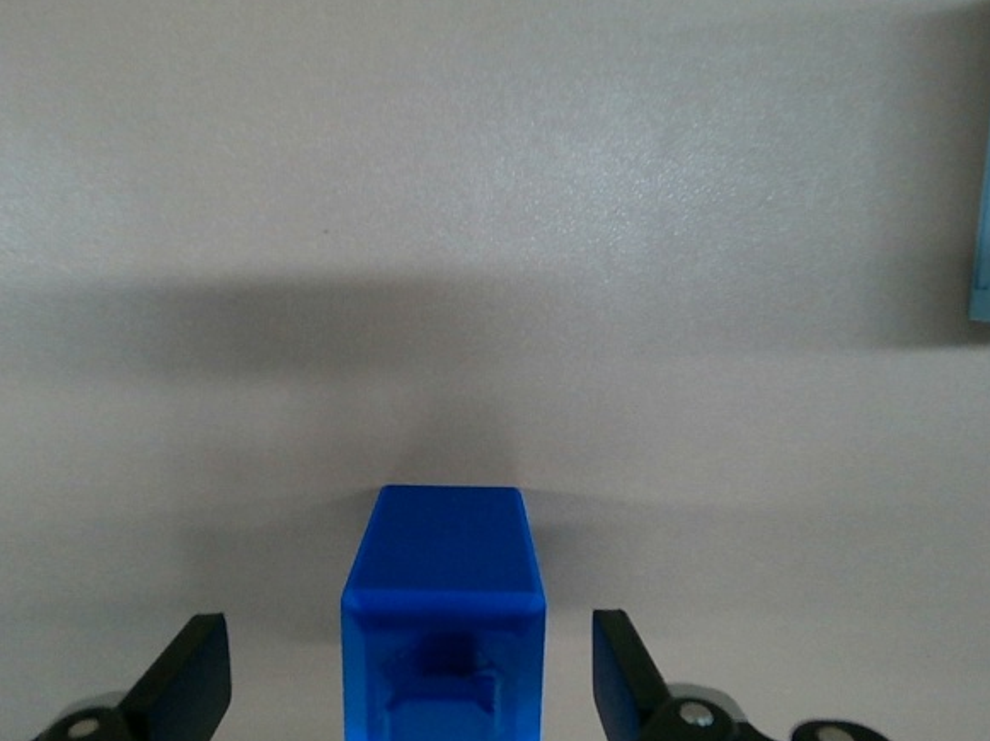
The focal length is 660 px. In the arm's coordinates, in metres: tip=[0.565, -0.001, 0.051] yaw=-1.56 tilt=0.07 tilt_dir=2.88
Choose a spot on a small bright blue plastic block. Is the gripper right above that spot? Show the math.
Small bright blue plastic block: pixel (443, 593)
Spot straight below the gripper: (416, 611)
Error right in the picture ≈ 0.007 m
Error up in the picture ≈ 0.009 m
Picture right, in the arm's axes = (cos(yaw), sin(yaw)) = (cos(-1.56), sin(-1.56)) = (0.011, -1.000)
Picture up, in the arm's axes = (-sin(yaw), cos(yaw)) = (1.000, 0.011)
Move = error right * picture right + error up * picture up = 0.007 * (0.011, -1.000) + 0.009 * (1.000, 0.011) = (0.009, -0.007) m
Goal = tip + move = (0.565, -0.001) + (0.009, -0.007) = (0.574, -0.008) m
Length of the move = sqrt(0.009^2 + (-0.007)^2) = 0.011 m
Lined up (within 0.02 m)? 0.011 < 0.02, so yes
